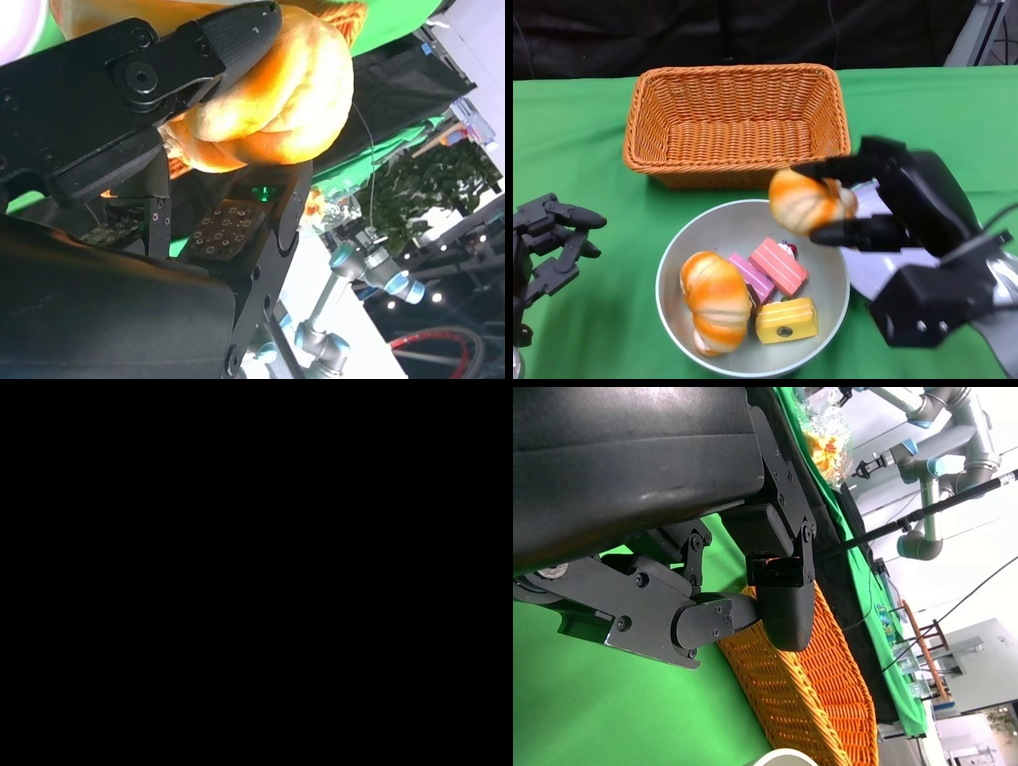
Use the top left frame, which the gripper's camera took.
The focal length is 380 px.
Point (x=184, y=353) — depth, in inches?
2.7 inches

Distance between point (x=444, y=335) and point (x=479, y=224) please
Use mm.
1757 millimeters

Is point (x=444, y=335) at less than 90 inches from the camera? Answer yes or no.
No

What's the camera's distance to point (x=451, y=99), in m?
1.112 meters

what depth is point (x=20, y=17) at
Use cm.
25.1 centimeters

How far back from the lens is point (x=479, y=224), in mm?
5812 millimeters

